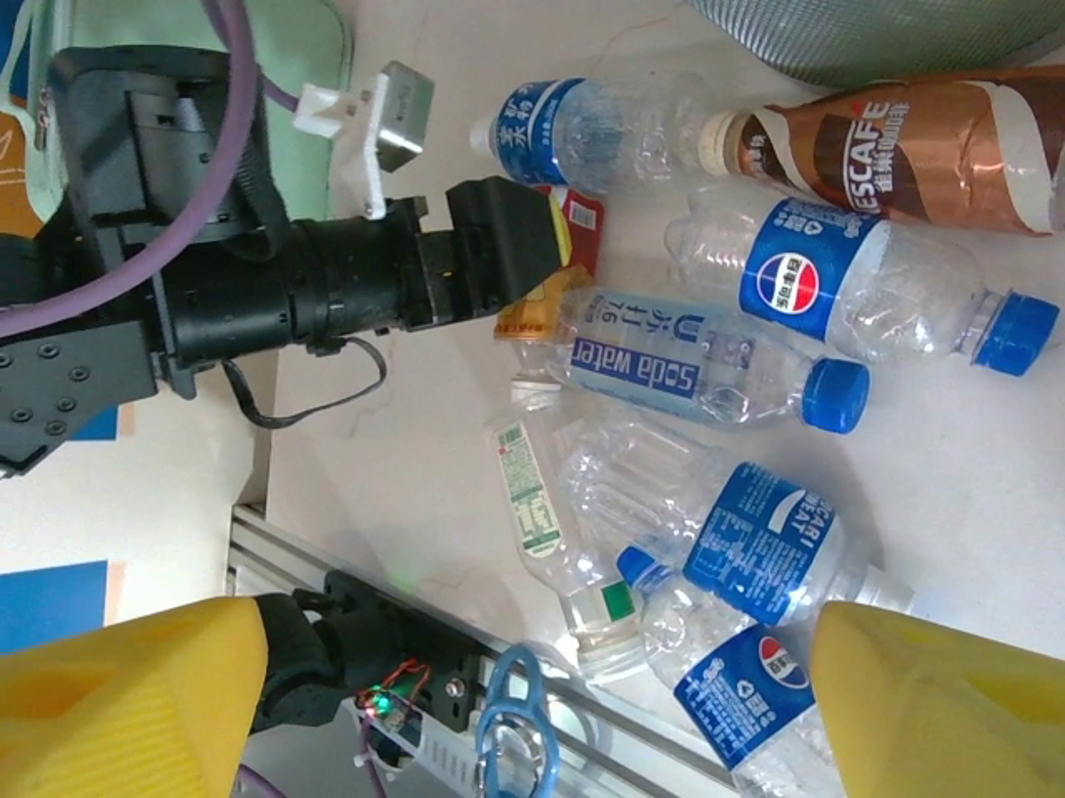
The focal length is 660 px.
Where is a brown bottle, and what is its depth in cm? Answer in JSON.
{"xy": [899, 142], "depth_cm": 24.9}
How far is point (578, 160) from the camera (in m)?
0.37
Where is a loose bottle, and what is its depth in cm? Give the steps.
Pixel: (716, 374)
Opposite edges: (562, 324), (864, 407)
Apparent span = √((864 - 562)² + (407 - 324)²) = 313 px
True span ≈ 15.5 cm
Distance from the camera = focal length · true span / apparent span = 660 · 15.5 / 313 = 32.7 cm
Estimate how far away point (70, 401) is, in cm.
24.0
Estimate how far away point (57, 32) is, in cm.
44.5
